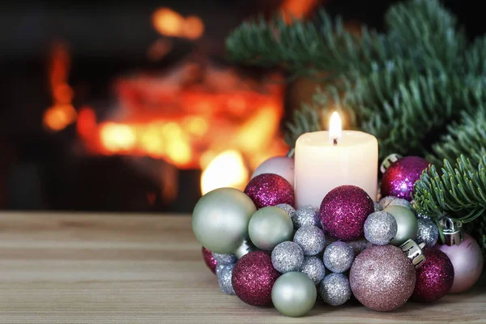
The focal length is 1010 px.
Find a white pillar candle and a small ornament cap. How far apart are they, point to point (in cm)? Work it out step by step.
White pillar candle: at (334, 163), depth ~ 78.9 cm
Small ornament cap: at (414, 252), depth ~ 75.2 cm
Difference across the image ~ 8.6 cm
Depth difference = 78.9 - 75.2 = 3.7 cm
Distance = sqrt(difference across the image**2 + depth difference**2) = sqrt(8.6**2 + 3.7**2) = 9.4 cm
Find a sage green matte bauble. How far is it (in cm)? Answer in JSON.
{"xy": [223, 219], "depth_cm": 76.5}
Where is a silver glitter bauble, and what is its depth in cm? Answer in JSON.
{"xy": [287, 257], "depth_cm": 74.2}
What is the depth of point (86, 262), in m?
0.877
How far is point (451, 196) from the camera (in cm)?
75.5
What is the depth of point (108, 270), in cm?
85.5
